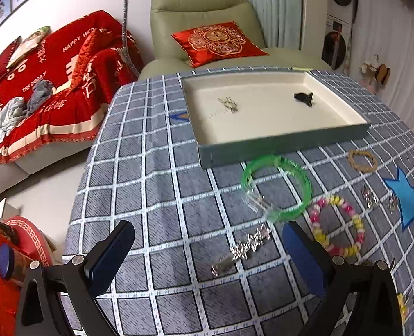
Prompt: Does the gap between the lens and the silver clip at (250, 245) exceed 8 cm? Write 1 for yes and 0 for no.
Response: 1

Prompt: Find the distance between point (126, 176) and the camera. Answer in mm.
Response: Close to 207 mm.

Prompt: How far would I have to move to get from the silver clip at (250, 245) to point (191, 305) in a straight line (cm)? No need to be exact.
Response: Around 7 cm.

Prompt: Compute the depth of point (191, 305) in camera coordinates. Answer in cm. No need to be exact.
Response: The depth is 11 cm.

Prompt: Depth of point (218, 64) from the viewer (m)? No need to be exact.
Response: It's 0.73 m away.

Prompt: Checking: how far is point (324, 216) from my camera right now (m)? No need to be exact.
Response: Close to 0.15 m.

